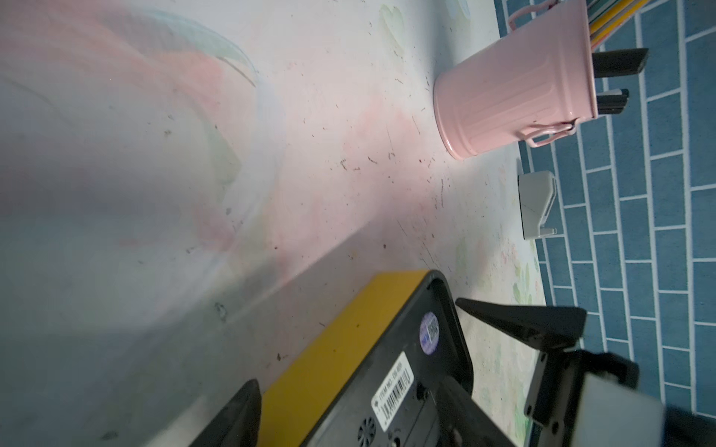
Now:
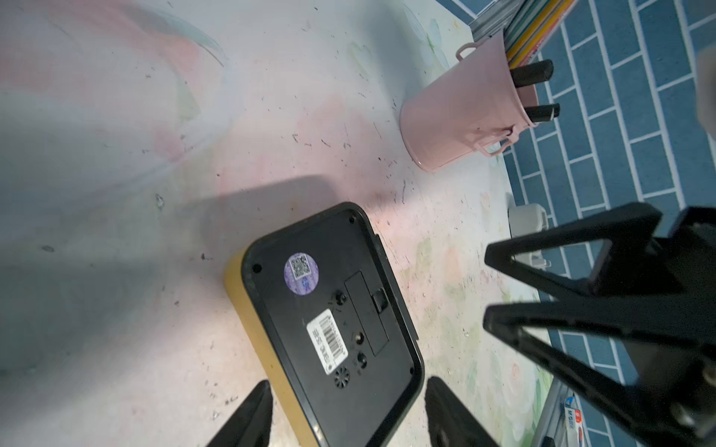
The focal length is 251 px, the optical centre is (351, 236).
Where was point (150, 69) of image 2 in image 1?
[167, 120]
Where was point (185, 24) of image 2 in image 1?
[196, 27]
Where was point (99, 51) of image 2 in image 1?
[91, 111]
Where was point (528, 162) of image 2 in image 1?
hidden
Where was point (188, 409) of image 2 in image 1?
out of view
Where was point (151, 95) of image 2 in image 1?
[179, 162]
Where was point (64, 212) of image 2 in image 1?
[114, 377]
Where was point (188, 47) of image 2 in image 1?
[207, 67]
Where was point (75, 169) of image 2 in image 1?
[111, 312]
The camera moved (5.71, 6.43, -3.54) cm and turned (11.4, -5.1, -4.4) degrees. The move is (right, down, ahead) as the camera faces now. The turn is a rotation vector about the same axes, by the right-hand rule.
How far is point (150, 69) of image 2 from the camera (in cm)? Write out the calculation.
Same point in image 1: (167, 120)
Lens distortion: small, but non-square pixels can throw off triangulation
Depth ~ 14.5 cm
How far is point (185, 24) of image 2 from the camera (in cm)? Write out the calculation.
Same point in image 1: (196, 27)
Lens distortion: small, but non-square pixels can throw off triangulation
Depth ~ 16.2 cm
